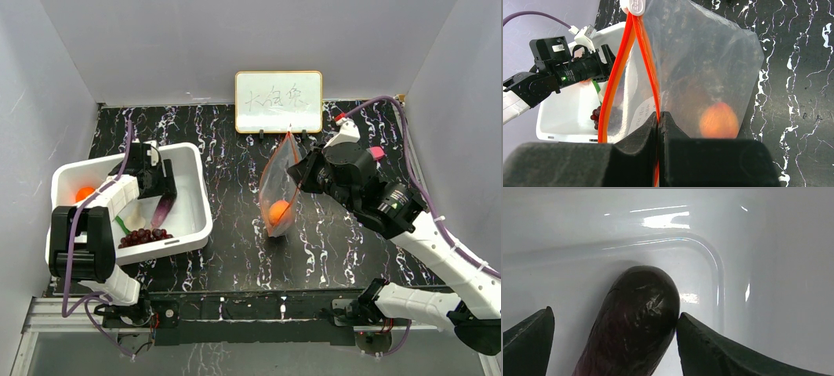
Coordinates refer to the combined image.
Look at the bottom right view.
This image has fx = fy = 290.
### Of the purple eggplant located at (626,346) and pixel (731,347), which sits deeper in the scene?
The purple eggplant located at (626,346), I'd say.

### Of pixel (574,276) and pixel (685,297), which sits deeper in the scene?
Pixel (685,297), I'd say.

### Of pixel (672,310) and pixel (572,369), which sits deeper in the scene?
Pixel (572,369), I'd say.

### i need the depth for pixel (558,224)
15.3 cm or so.

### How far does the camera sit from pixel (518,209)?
Pixel (518,209) sits about 14.4 cm away.

